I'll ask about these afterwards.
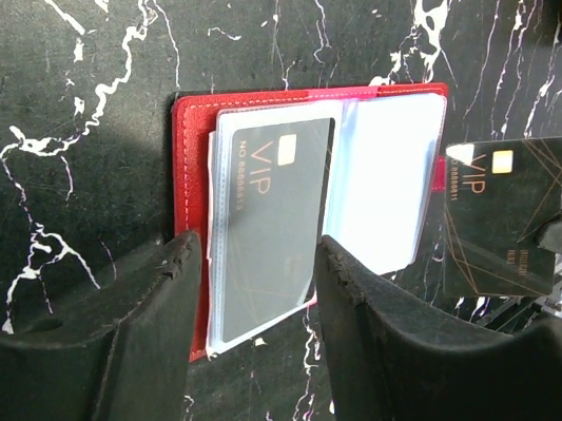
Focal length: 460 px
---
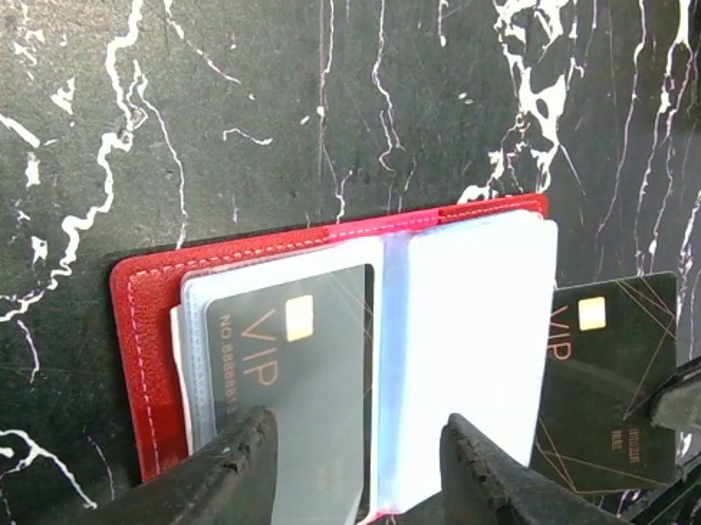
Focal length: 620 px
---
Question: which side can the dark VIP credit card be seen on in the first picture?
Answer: Right.

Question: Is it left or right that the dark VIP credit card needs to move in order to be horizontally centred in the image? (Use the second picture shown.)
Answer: Left.

